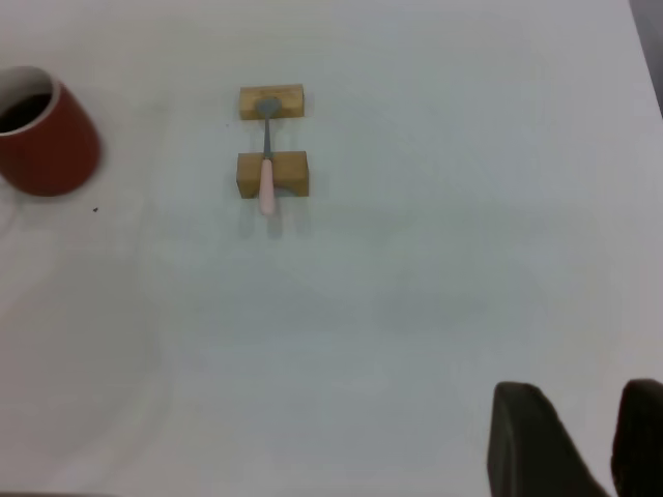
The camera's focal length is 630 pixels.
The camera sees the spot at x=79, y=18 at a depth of 66.6 cm.
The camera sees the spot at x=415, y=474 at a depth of 44.4 cm.
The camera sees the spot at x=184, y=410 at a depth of 47.0 cm.
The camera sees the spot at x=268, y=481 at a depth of 44.5 cm.
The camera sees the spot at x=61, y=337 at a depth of 50.1 cm.
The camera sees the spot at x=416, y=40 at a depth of 63.8 cm.
